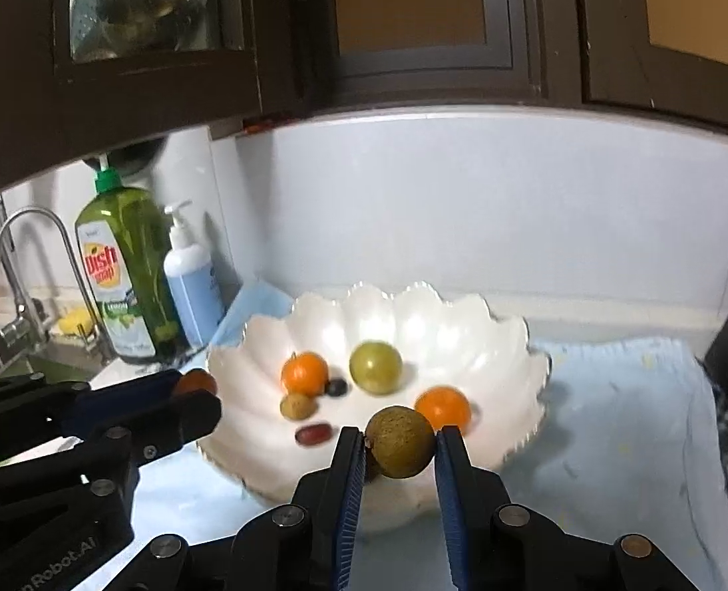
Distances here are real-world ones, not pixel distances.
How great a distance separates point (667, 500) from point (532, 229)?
0.921 feet

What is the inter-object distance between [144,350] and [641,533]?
0.552 metres

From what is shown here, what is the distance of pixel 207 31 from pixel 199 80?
0.113 meters

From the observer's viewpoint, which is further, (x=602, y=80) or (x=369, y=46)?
(x=369, y=46)

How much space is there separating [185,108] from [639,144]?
1.365ft

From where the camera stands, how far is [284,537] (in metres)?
0.069

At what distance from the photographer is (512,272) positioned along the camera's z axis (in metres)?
0.408

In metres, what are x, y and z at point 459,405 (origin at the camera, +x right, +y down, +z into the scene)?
(0.072, 0.084, 0.299)

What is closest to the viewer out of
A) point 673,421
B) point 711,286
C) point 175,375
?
point 175,375

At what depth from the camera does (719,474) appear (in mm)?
213

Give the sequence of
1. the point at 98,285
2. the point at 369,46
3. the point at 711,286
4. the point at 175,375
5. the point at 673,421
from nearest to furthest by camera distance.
the point at 175,375
the point at 673,421
the point at 711,286
the point at 98,285
the point at 369,46

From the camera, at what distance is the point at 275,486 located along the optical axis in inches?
10.26

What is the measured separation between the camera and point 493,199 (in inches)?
14.99

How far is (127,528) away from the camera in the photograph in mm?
80

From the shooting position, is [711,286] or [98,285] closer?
[711,286]

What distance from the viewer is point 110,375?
47.3 cm

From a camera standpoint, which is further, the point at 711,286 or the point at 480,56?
the point at 480,56

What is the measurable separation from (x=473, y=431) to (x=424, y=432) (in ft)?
0.706

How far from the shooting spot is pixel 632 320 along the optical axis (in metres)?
0.369

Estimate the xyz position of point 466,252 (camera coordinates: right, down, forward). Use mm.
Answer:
(105, -46, 415)

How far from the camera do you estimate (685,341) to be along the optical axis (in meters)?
0.347

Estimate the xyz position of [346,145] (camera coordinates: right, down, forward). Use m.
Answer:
(-0.020, -0.154, 0.401)

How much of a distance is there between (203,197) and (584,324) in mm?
469
